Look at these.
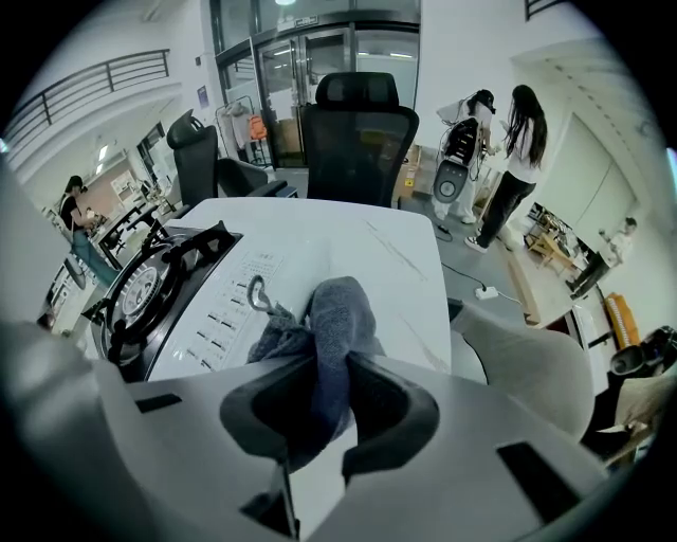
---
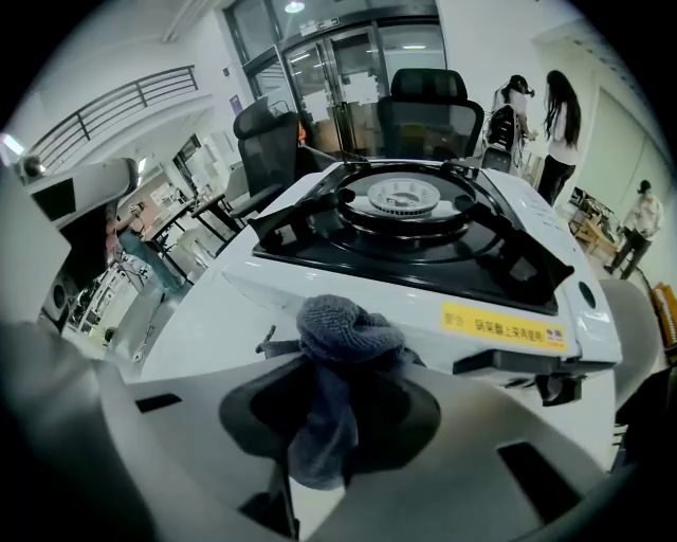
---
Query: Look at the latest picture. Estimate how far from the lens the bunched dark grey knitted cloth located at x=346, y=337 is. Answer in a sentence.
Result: The bunched dark grey knitted cloth located at x=346, y=337 appears at a camera distance of 7.8 cm.
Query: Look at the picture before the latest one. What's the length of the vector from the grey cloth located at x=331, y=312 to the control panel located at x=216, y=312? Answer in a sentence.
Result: Measured point to point, the grey cloth located at x=331, y=312 and the control panel located at x=216, y=312 are 8.5 cm apart.
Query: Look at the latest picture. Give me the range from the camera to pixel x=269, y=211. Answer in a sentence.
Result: The z-distance from the camera to pixel x=269, y=211 is 37.1 cm.
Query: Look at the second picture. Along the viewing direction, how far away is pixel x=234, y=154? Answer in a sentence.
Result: The distance from the camera to pixel x=234, y=154 is 283.1 cm.
